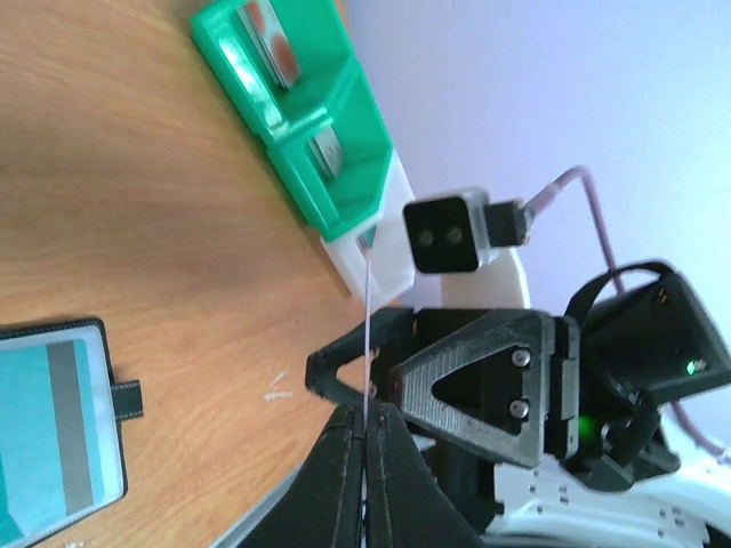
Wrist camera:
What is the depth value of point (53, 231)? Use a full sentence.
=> The depth of point (53, 231) is 9.7 in.
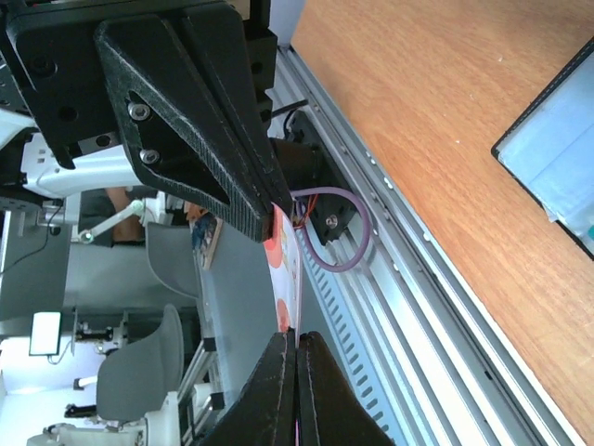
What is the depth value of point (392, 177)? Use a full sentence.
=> The depth of point (392, 177) is 13.4 in.
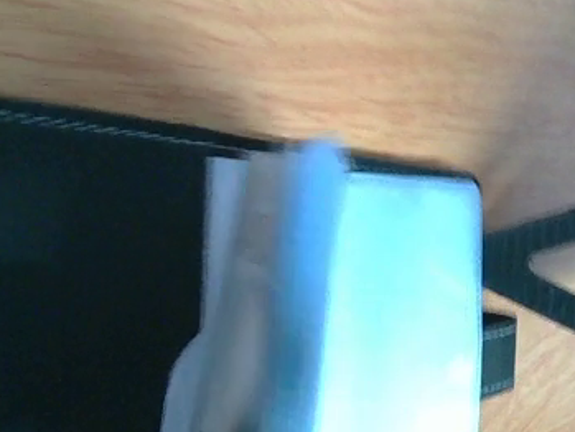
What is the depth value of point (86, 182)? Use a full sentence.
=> The depth of point (86, 182) is 4.8 in.
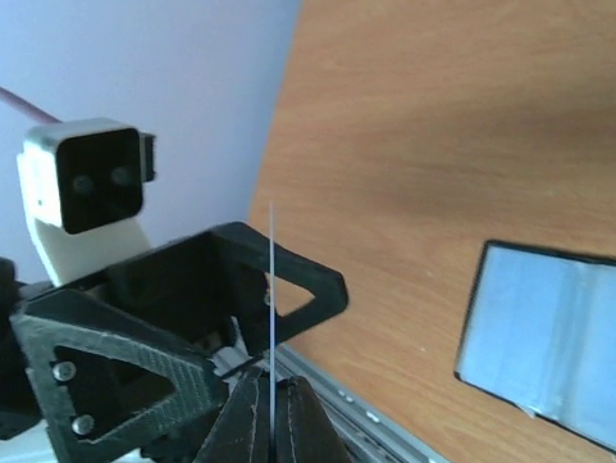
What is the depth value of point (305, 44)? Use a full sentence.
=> The depth of point (305, 44) is 27.1 in.
